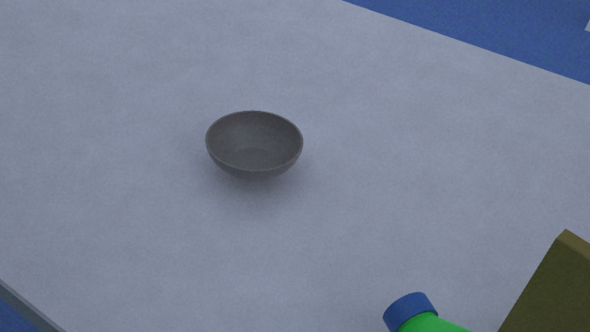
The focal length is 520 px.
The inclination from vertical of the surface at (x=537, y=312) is 0 deg.
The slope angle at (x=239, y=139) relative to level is 45 deg.
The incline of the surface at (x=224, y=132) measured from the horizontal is 60 deg.
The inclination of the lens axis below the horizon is 41 deg.
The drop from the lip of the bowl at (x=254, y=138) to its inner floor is 2.7 cm.
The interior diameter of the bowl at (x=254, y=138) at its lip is 7.7 cm.
